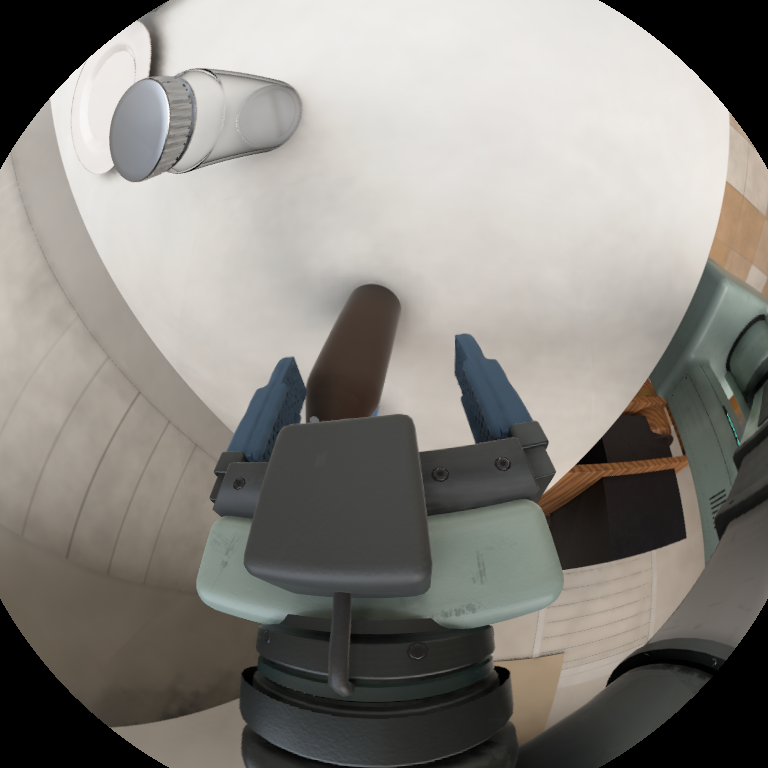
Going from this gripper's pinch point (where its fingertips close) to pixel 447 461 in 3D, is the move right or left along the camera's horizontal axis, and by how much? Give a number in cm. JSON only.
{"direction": "right", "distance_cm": 2.2}

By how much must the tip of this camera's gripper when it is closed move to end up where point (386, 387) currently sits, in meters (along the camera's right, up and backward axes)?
(0.008, -0.017, -0.208)

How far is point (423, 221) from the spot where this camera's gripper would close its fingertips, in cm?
13.1

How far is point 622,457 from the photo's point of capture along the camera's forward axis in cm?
94.7

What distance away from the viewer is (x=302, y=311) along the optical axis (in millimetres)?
287

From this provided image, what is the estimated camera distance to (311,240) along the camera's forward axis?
217 millimetres

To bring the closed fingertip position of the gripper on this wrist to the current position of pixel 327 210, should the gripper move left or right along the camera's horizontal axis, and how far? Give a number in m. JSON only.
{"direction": "left", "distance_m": 0.044}

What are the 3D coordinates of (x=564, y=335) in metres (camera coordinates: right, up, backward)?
(0.196, 0.053, -0.239)

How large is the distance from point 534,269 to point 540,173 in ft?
0.29

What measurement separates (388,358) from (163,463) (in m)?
0.87

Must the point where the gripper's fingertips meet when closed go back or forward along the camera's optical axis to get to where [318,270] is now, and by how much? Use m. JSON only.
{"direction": "forward", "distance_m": 0.084}

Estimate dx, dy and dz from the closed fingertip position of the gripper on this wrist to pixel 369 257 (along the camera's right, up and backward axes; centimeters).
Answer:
(-0.8, 10.4, -6.6)

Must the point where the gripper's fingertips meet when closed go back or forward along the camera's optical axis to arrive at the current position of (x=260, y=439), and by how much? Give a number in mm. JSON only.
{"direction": "back", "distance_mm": 57}

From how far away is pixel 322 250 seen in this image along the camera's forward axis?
8.82 inches

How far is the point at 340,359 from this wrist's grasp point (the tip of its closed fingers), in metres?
0.03

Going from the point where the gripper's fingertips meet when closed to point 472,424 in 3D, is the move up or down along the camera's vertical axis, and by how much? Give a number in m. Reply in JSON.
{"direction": "down", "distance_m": 0.031}

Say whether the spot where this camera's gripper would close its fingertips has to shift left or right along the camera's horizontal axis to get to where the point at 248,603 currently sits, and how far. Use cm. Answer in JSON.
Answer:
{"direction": "left", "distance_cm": 2.7}

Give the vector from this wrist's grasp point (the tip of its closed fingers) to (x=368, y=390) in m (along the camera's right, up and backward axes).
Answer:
(-0.005, -0.016, -0.017)

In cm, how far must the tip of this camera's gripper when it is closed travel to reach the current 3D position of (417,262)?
12.0

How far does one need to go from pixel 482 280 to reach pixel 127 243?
48.2 centimetres
